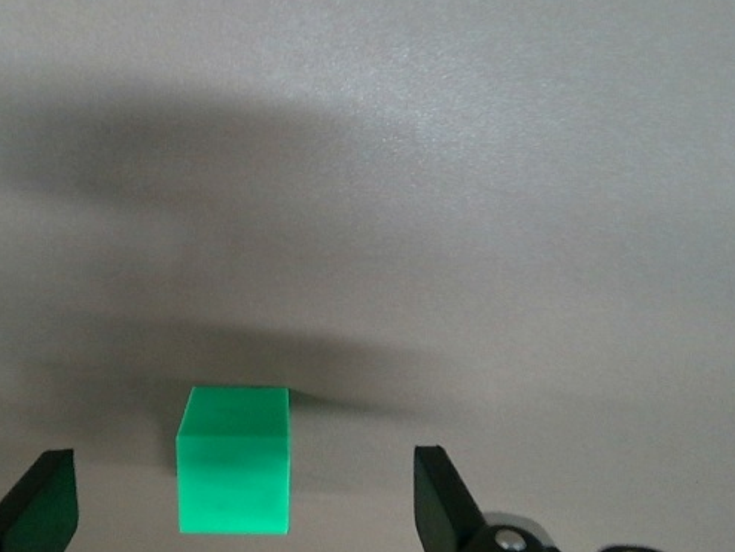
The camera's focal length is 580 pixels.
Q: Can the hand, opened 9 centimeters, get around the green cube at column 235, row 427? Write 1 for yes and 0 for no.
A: 1
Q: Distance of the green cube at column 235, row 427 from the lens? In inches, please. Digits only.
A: 7.1
